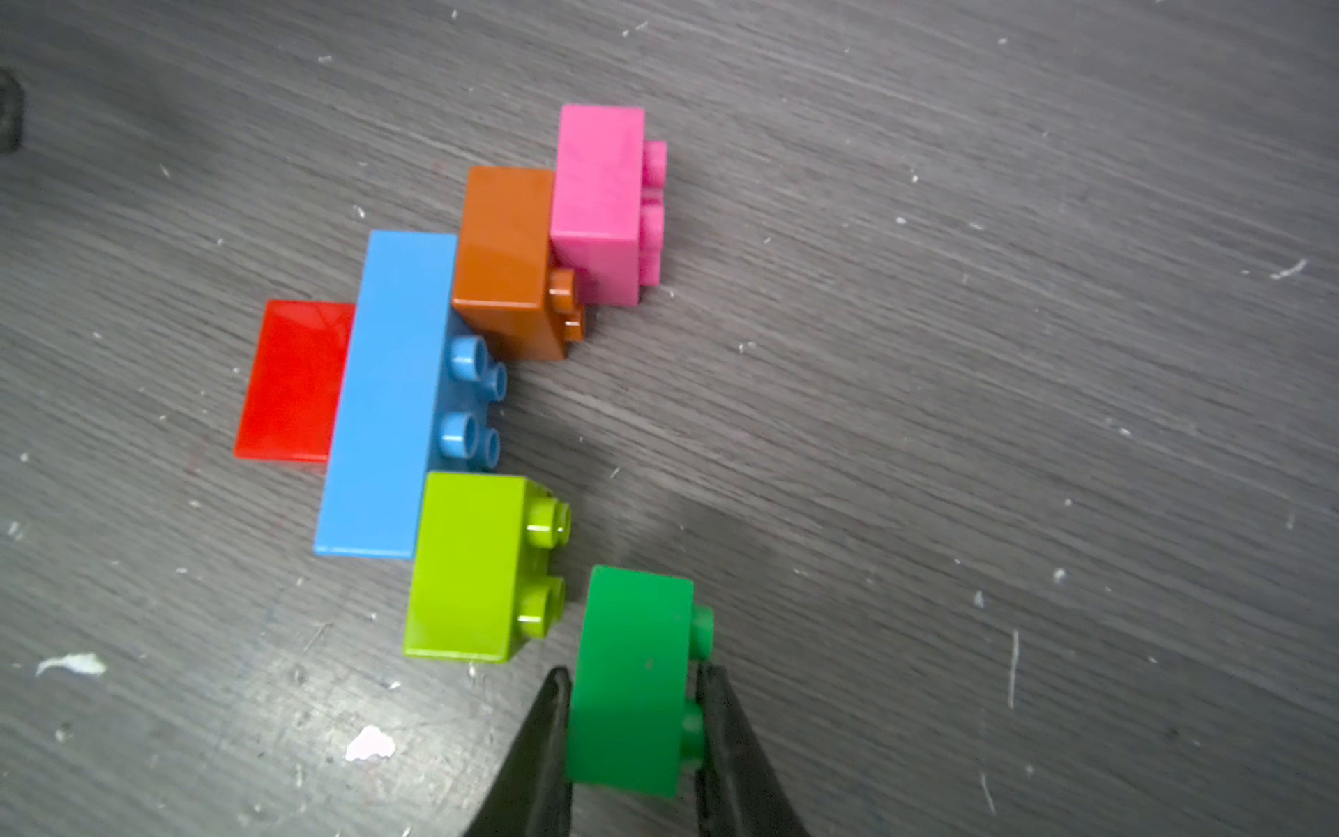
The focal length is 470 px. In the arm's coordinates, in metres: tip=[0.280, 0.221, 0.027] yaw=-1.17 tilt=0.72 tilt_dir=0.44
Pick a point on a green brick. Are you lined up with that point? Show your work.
Green brick: pixel (633, 630)
Going straight down, the gripper lands at: (654, 689)
Error right in the image: about -0.003 m
Error up in the image: about 0.013 m
Image right, in the arm's axes = (cos(yaw), sin(yaw)) = (cos(-1.17), sin(-1.17)) = (0.390, -0.921)
Image up, in the arm's axes = (-sin(yaw), cos(yaw)) = (0.921, 0.390)
Move = error right * image right + error up * image up = -0.003 * (0.390, -0.921) + 0.013 * (0.921, 0.390) = (0.011, 0.008) m
New position = tip + move = (0.280, 0.221) + (0.011, 0.008) = (0.291, 0.229) m
Length of the move = sqrt(0.011^2 + 0.008^2) = 0.014 m
Lined up (within 0.02 m)? 0.014 < 0.02, so yes
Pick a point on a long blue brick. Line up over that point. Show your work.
Long blue brick: pixel (389, 392)
Going straight down, the gripper lands at: (654, 689)
Error right in the image: about -0.049 m
Error up in the image: about 0.052 m
Image right, in the arm's axes = (cos(yaw), sin(yaw)) = (cos(-1.17), sin(-1.17)) = (0.390, -0.921)
Image up, in the arm's axes = (-sin(yaw), cos(yaw)) = (0.921, 0.390)
Move = error right * image right + error up * image up = -0.049 * (0.390, -0.921) + 0.052 * (0.921, 0.390) = (0.029, 0.065) m
New position = tip + move = (0.280, 0.221) + (0.029, 0.065) = (0.309, 0.286) m
Length of the move = sqrt(0.029^2 + 0.065^2) = 0.071 m
Lined up before the move (within 0.02 m)? 0.071 >= 0.02, so no
